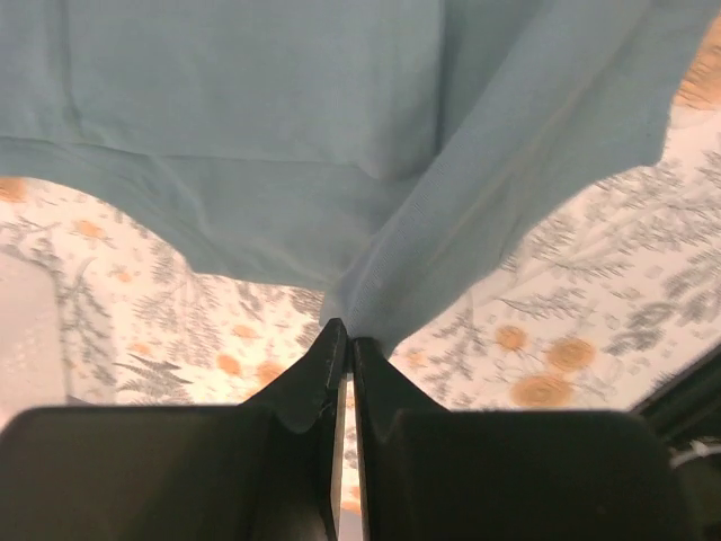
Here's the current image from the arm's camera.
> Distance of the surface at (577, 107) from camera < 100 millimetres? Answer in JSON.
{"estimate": false}
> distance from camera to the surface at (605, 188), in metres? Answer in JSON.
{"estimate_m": 0.218}
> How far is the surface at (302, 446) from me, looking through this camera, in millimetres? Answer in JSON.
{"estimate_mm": 44}
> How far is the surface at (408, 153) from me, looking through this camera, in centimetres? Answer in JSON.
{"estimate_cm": 22.6}
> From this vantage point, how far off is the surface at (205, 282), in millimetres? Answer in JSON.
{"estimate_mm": 314}
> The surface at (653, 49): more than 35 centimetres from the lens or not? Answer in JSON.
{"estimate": false}
